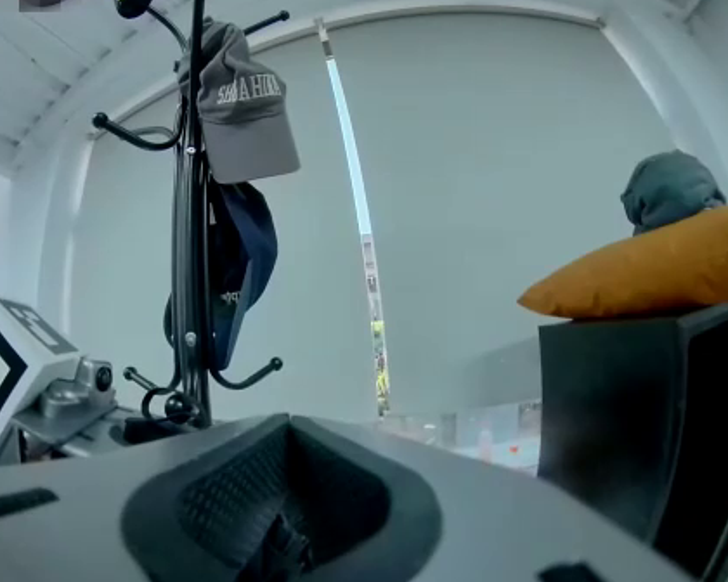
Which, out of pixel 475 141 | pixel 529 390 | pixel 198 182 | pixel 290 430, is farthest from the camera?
pixel 475 141

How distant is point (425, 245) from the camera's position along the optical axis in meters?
0.855

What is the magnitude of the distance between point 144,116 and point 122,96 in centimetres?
27.8

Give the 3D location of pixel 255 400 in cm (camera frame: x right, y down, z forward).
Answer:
(-36.8, 39.4, 82.5)

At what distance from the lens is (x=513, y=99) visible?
914mm

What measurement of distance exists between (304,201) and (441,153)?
52.3 centimetres

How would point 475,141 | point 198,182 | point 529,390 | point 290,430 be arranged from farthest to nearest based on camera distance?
point 475,141
point 529,390
point 198,182
point 290,430

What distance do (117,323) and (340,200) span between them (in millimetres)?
1214

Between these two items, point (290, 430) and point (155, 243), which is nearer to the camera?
point (290, 430)

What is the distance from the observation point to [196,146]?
10.49 inches

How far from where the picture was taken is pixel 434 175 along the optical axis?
0.884m

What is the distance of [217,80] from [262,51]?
134.3cm

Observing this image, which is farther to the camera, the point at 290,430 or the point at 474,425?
the point at 474,425

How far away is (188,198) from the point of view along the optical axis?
0.840ft

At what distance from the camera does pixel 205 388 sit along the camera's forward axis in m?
0.239

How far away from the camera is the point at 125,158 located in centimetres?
103.1

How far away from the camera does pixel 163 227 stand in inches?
37.55

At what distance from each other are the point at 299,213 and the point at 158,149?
650 millimetres

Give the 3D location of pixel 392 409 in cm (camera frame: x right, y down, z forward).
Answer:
(10.0, 37.2, 80.0)

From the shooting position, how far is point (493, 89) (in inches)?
36.40

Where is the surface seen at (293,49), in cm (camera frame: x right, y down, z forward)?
(-27.9, -122.2, 100.7)

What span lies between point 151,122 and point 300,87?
3.144ft

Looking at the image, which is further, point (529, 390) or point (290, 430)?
point (529, 390)
